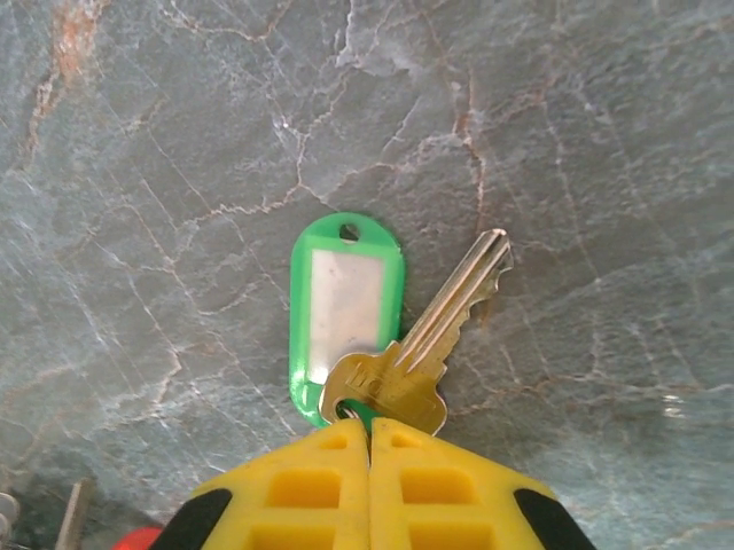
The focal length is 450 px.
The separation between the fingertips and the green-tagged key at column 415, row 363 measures 2.0 centimeters.
